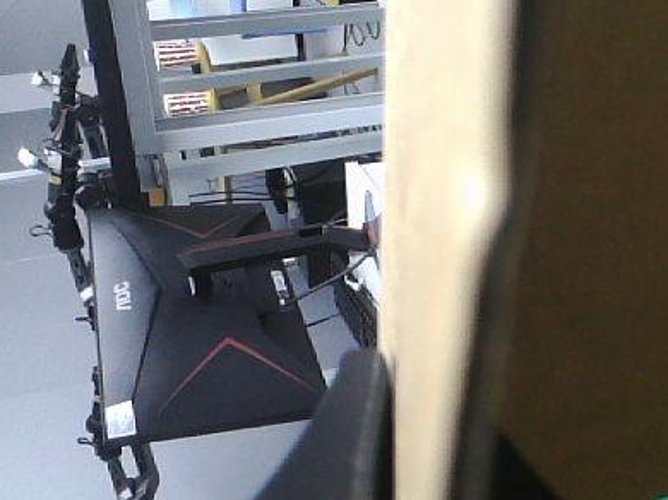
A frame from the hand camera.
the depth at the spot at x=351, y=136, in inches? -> Somewhere near 85.5 in.
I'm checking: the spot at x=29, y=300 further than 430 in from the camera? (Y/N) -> N.
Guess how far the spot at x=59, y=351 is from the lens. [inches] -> I'd say 167.9 in.
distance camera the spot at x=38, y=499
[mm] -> About 3627 mm from the camera.
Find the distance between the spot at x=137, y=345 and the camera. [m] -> It's roughly 1.647 m from the lens.
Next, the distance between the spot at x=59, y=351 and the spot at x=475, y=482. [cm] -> Best guess: 441.4 cm.
